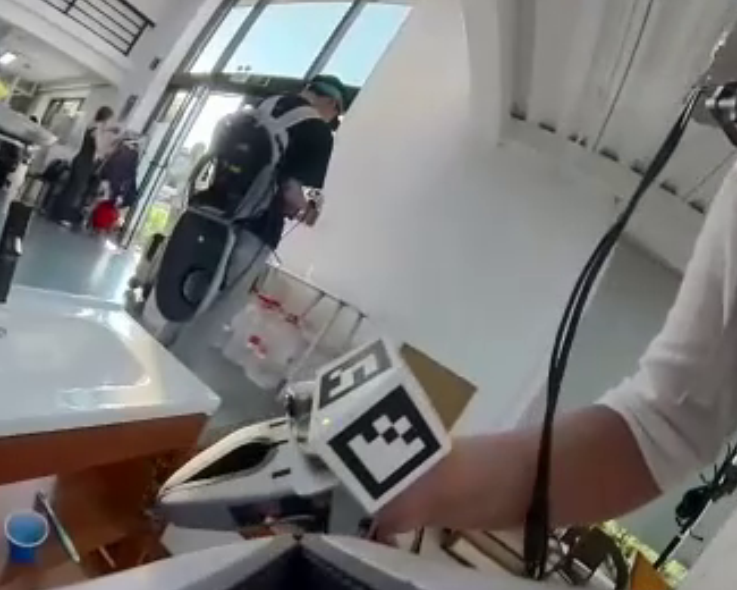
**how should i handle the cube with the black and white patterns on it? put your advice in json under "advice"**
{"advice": "hold it by its edges and avoid covering, smudging or scratching the printed patterns"}

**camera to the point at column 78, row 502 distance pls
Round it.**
0.4 m

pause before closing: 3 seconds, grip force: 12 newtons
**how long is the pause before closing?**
the pause before closing is 3 seconds.

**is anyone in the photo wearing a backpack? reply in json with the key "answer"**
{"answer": "yes"}

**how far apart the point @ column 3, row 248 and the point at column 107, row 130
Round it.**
4.8 m

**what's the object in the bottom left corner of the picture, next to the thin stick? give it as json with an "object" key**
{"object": "blue cup"}

